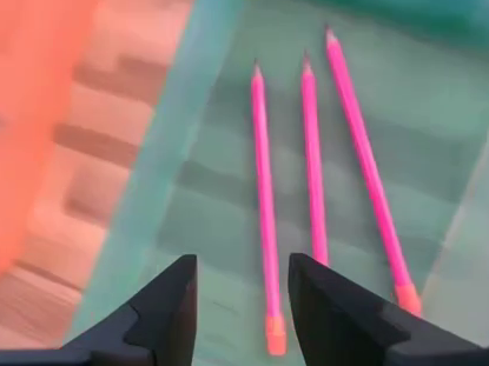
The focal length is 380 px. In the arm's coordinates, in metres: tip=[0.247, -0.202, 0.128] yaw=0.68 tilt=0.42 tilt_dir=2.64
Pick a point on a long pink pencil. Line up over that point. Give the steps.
Long pink pencil: at (276, 320)
Going straight down, the gripper lands at: (265, 239)
Error right in the image ≈ 0.007 m
Error up in the image ≈ -0.050 m
Image right, in the arm's axes = (cos(yaw), sin(yaw)) = (cos(0.68), sin(0.68)) = (0.778, 0.629)
Image up, in the arm's axes = (-sin(yaw), cos(yaw)) = (-0.629, 0.778)
Move = error right · image right + error up · image up = 0.007 · (0.778, 0.629) + (-0.050) · (-0.629, 0.778) = (0.037, -0.034) m
Target = tip + move = (0.247, -0.202) + (0.037, -0.034) = (0.284, -0.236) m
Distance to move = √(0.037² + (-0.034)²) = 0.050 m
Lined up before the move (within 0.02 m)? 0.050 ≥ 0.02, so no
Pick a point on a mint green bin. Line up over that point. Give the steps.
Mint green bin: at (469, 91)
Going straight down, the gripper lands at: (265, 239)
Error right in the image ≈ 0.123 m
Error up in the image ≈ 0.091 m
Image right, in the arm's axes = (cos(yaw), sin(yaw)) = (cos(0.68), sin(0.68)) = (0.778, 0.629)
Image up, in the arm's axes = (-sin(yaw), cos(yaw)) = (-0.629, 0.778)
Move = error right · image right + error up · image up = 0.123 · (0.778, 0.629) + 0.091 · (-0.629, 0.778) = (0.038, 0.148) m
Target = tip + move = (0.247, -0.202) + (0.038, 0.148) = (0.285, -0.054) m
Distance to move = √(0.038² + 0.148²) = 0.153 m
Lined up before the move (within 0.02 m)? 0.153 ≥ 0.02, so no
